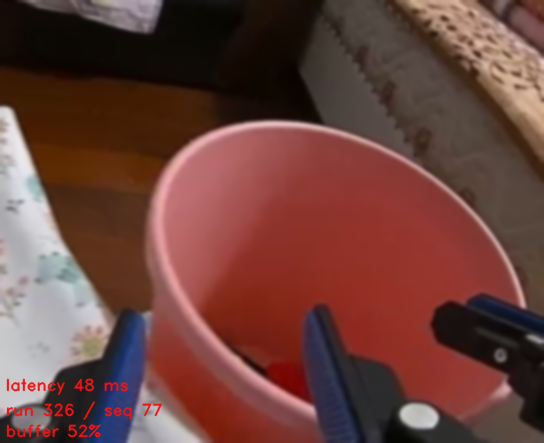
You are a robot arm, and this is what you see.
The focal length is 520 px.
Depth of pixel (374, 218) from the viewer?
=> ~37.2 cm
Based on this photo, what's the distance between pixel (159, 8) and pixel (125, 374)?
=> ~112.1 cm
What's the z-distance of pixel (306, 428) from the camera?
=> ~18.8 cm
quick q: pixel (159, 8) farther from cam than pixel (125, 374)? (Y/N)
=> Y
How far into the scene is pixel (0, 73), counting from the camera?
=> ~114.1 cm
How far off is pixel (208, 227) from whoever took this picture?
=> ~33.8 cm
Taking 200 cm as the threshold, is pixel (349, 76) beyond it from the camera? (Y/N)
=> N
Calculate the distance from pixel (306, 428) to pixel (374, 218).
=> ~21.1 cm
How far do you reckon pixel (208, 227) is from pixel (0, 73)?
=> ~109.6 cm
